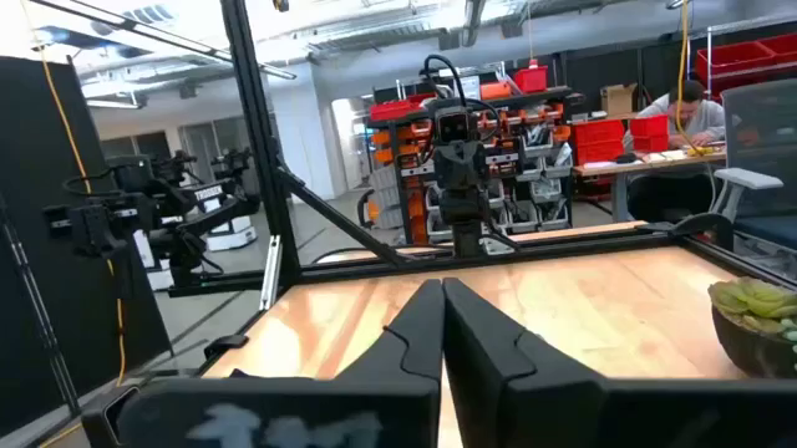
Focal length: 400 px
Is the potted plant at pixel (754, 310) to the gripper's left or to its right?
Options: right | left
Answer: right
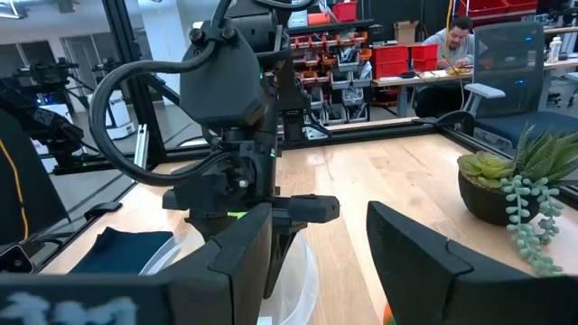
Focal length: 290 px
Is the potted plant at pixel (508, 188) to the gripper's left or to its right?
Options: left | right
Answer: right
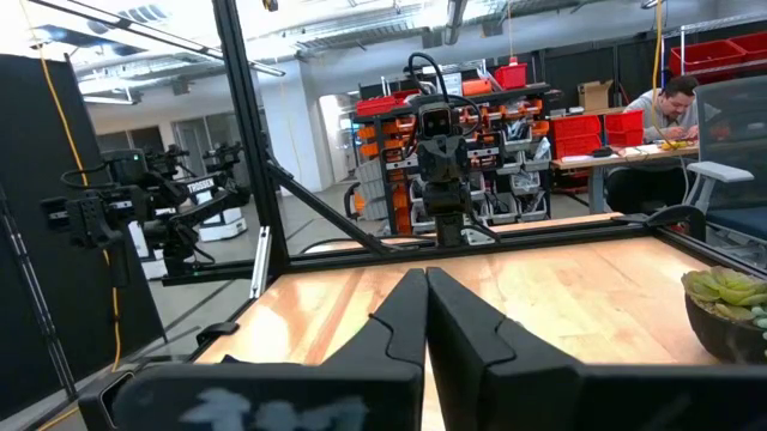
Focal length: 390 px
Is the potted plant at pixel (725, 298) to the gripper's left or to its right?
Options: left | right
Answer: right
